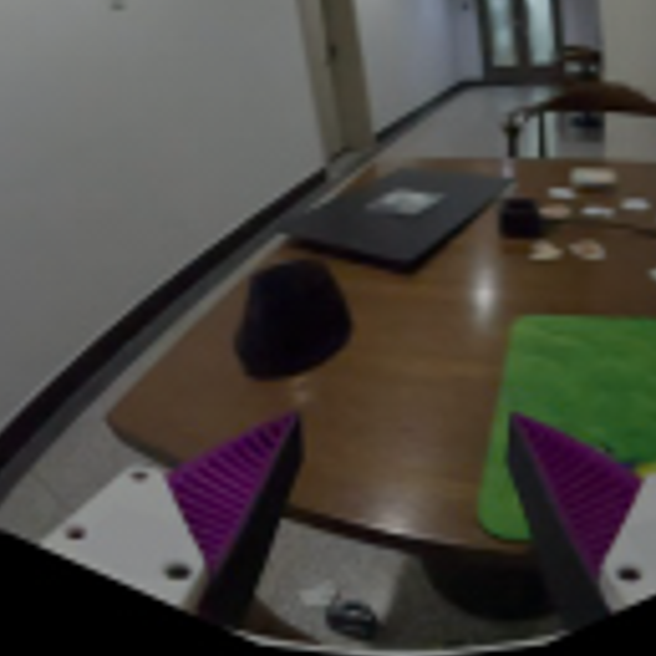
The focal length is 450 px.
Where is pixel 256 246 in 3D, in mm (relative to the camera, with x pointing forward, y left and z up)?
(2316, 384, 419)

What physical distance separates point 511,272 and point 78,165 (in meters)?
1.498

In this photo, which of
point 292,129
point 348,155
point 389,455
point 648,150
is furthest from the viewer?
point 348,155

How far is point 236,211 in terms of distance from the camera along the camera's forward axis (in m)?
2.143

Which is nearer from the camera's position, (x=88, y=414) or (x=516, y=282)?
(x=516, y=282)

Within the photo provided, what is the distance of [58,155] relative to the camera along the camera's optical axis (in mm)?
1237

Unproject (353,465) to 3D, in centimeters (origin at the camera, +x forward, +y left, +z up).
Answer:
(28.4, -1.4, -9.1)

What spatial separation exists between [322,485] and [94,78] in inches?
64.21

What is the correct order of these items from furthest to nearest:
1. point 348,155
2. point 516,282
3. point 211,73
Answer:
point 348,155 → point 211,73 → point 516,282

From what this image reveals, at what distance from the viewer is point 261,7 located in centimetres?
191.1

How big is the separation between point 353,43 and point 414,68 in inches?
48.60

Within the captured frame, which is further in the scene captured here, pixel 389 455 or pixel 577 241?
pixel 577 241

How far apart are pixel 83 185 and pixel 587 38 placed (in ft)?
20.474

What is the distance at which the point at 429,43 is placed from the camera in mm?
4060

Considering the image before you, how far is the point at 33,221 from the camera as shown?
3.971 ft

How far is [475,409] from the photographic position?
11.54 inches

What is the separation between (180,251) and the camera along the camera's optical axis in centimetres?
186.6

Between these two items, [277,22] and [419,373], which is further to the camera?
[277,22]

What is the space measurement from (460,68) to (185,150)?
5.227m

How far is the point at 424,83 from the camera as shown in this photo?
13.456 feet

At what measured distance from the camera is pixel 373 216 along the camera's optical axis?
571 mm

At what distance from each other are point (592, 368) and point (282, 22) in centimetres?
255.5

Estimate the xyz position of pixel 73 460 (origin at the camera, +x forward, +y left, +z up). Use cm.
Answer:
(123.1, 84.9, -46.2)
